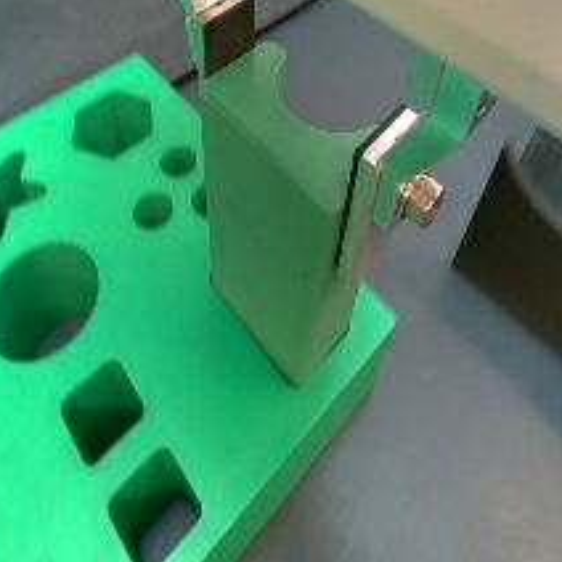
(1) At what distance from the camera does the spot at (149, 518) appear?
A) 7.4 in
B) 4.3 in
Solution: A
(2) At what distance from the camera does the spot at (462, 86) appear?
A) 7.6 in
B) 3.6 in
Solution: B
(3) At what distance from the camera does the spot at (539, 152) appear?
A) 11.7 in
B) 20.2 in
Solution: A
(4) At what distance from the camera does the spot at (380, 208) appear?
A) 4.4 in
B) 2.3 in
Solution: A
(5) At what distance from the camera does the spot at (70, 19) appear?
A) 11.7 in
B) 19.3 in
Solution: A
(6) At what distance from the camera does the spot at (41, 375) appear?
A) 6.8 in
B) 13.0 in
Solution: A
